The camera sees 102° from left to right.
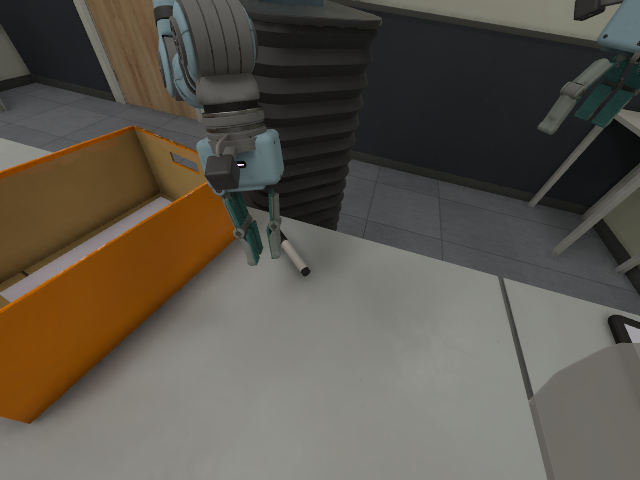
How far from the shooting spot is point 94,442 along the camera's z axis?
301mm

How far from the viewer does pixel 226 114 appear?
9.90 inches

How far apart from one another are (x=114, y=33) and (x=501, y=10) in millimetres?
2860

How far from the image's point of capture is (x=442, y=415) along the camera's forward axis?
1.171 feet

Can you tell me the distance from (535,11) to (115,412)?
234.8cm

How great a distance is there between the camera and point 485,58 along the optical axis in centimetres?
162.4

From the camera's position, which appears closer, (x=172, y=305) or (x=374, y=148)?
(x=172, y=305)

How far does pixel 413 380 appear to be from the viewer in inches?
15.12

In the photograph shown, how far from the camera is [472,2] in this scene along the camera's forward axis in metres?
1.483

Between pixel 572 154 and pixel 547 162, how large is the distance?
0.143 metres

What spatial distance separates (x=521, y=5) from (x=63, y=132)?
3.310m

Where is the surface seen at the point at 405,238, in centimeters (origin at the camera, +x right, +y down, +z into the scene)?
(55.5, -1.0, 169.2)

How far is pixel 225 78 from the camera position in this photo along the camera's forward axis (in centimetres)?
25.0

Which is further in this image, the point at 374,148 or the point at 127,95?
the point at 127,95

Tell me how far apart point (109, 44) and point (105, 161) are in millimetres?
2746

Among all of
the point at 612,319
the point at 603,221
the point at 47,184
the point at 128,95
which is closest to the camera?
the point at 47,184

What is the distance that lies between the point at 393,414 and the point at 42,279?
0.585m

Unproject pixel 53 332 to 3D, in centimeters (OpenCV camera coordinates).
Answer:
(-29.2, 10.1, 28.5)

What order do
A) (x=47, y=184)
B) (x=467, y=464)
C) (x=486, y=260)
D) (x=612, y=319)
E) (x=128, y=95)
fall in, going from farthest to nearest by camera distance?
(x=128, y=95), (x=486, y=260), (x=612, y=319), (x=47, y=184), (x=467, y=464)

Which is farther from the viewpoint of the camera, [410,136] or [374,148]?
[374,148]

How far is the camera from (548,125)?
0.347 meters

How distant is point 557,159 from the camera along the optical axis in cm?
188.7

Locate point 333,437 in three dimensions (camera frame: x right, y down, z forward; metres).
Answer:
(0.017, 0.248, 0.327)
